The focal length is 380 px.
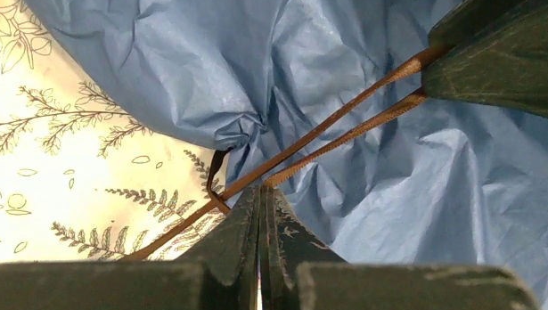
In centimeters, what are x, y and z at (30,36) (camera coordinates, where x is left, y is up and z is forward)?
(11.5, 5.6, 17.8)

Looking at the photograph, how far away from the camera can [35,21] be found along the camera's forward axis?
0.178 metres

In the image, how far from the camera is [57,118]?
0.595 feet

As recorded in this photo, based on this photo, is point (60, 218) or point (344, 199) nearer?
point (344, 199)

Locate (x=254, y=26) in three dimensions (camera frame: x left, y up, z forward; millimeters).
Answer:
(7, 47, 139)

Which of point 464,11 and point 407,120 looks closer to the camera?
point 464,11

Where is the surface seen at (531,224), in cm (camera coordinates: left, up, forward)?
(-10.9, -2.9, 16.1)

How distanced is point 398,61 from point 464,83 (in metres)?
0.045

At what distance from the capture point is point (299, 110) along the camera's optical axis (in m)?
0.158

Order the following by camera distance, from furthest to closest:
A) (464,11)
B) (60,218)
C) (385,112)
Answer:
(60,218) > (385,112) > (464,11)

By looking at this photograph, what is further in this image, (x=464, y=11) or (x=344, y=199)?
(x=344, y=199)

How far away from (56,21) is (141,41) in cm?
3.8

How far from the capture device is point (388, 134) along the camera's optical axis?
0.160 metres

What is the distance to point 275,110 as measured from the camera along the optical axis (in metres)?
0.160

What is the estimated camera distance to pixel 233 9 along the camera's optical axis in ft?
0.457

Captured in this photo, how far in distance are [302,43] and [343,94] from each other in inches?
1.10

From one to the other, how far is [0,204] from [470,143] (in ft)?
0.696

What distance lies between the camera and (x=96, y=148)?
187 mm

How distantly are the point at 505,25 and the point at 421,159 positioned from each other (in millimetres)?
64

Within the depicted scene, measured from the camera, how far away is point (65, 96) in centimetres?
18.2

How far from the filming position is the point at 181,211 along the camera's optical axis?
0.199m

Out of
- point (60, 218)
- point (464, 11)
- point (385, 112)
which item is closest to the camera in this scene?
point (464, 11)

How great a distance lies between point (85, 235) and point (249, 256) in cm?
13.7
